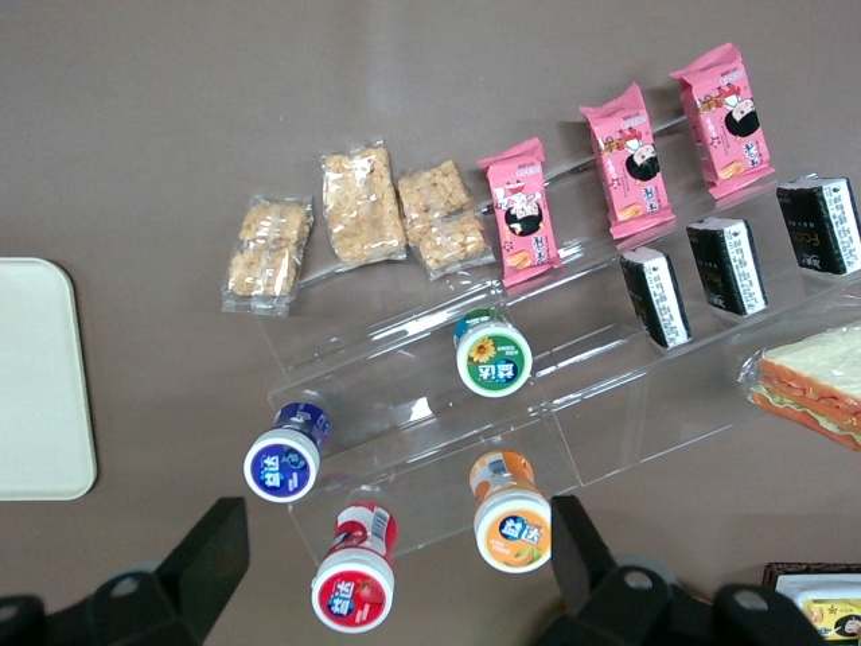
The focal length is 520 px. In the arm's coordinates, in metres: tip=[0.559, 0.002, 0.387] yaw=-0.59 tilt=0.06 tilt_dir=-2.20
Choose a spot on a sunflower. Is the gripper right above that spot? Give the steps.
Sunflower: pixel (482, 350)
Spot straight below the gripper: (429, 305)
Error right in the picture ≈ 0.041 m
Error up in the picture ≈ -0.010 m
Picture right, in the arm's axes = (cos(yaw), sin(yaw)) = (cos(-0.59), sin(-0.59)) = (0.831, -0.556)
Picture up, in the arm's axes = (-sin(yaw), cos(yaw)) = (0.556, 0.831)
Move = error right × picture right + error up × picture up = 0.041 × (0.831, -0.556) + (-0.010) × (0.556, 0.831) = (0.029, -0.031) m
New position = tip + move = (0.559, 0.002) + (0.029, -0.031) = (0.588, -0.029) m
Distance to move = √(0.029² + (-0.031)²) = 0.042 m
Lined up (within 0.02 m)? 0.042 ≥ 0.02, so no
